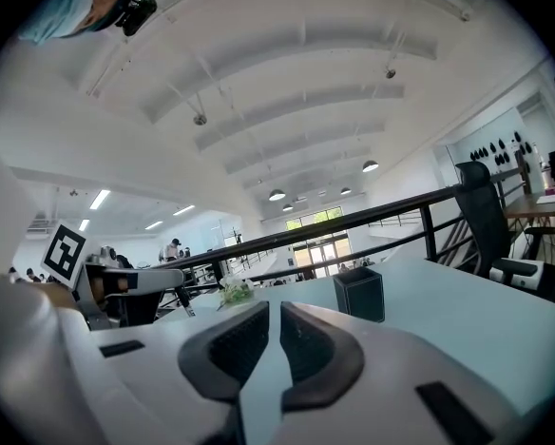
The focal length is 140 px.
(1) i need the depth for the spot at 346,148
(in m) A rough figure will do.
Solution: roughly 4.92 m
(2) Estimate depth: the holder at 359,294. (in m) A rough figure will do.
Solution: roughly 0.26 m
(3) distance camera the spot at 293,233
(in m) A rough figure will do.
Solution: roughly 0.79 m
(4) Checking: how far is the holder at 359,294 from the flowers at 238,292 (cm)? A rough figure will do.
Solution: roughly 51 cm
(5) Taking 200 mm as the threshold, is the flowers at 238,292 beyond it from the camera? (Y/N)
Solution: Y
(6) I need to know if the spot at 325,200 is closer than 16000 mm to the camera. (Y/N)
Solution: Y
